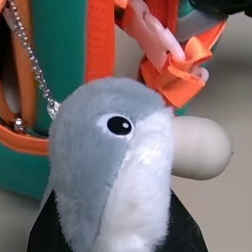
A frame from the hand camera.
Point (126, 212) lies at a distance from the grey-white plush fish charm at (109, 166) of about 0.5 inches.
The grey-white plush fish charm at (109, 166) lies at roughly 3.3 inches from the camera.
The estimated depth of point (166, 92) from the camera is 8.4 inches.
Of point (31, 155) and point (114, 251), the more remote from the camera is point (31, 155).
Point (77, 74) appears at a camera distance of 6.5 inches.
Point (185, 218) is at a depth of 3.5 inches.
